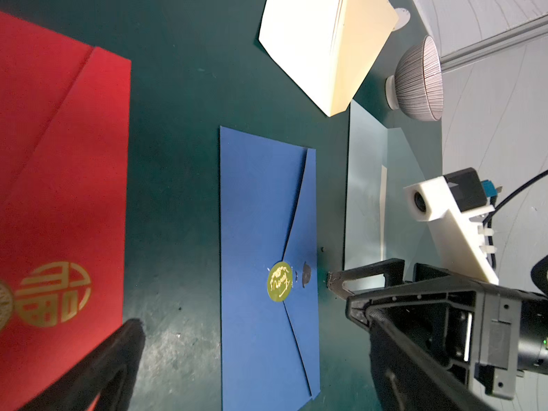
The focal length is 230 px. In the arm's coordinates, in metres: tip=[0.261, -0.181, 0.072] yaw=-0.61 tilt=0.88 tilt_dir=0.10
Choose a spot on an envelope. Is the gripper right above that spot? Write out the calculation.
Envelope: at (267, 170)
Going straight down, the gripper lands at: (187, 295)
Error right in the picture ≈ 0.066 m
Error up in the picture ≈ 0.079 m
Picture right, in the arm's axes = (cos(yaw), sin(yaw)) = (cos(-0.61), sin(-0.61)) = (0.820, -0.573)
Picture up, in the arm's axes = (-sin(yaw), cos(yaw)) = (0.573, 0.820)
Move = error right · picture right + error up · picture up = 0.066 · (0.820, -0.573) + 0.079 · (0.573, 0.820) = (0.099, 0.027) m
New position = tip + move = (0.261, -0.181) + (0.099, 0.027) = (0.360, -0.154) m
Distance to move = √(0.099² + 0.027²) = 0.103 m
Lined up (within 0.02 m)? 0.103 ≥ 0.02, so no
